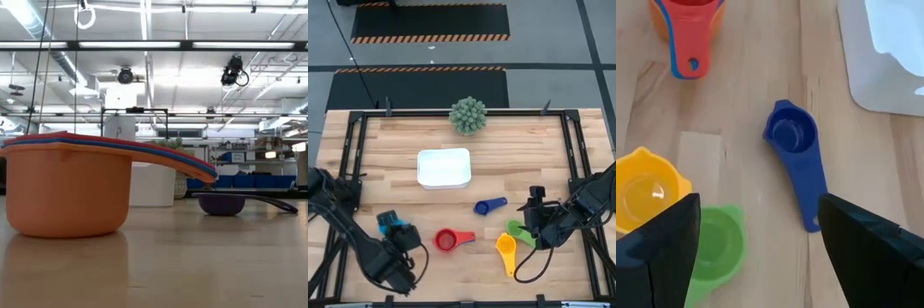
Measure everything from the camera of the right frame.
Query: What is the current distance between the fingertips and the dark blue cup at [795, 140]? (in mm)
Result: about 196 mm
